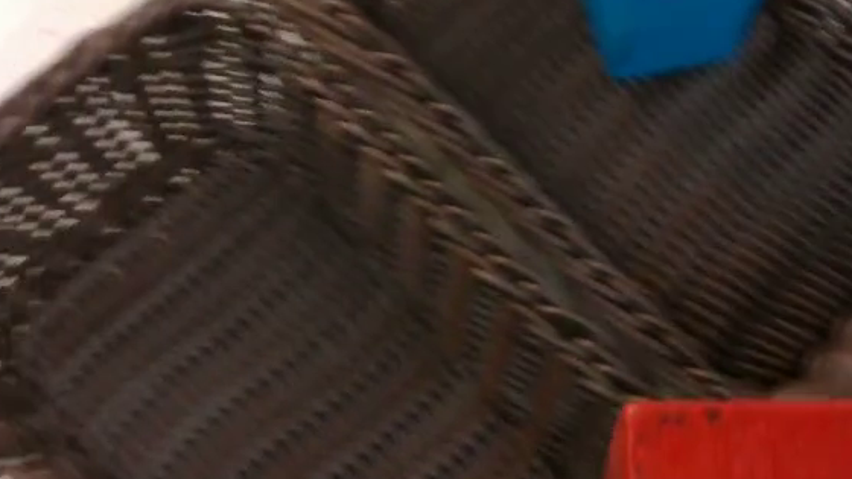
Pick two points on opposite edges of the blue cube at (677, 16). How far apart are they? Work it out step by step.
Real span: about 6.1 cm
Edge pixels: (588, 16), (755, 16)
Span in the image = 755 - 588 = 167 px
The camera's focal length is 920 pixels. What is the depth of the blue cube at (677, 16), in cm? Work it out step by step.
Depth = focal length * real span / span in the image = 920 * 6.1 / 167 = 33.6 cm
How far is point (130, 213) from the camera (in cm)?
35.8
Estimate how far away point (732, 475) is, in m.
0.11
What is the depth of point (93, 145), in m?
0.34
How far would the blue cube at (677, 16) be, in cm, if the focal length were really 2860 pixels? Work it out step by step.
Depth = focal length * real span / span in the image = 2860 * 6.1 / 167 = 104.5 cm
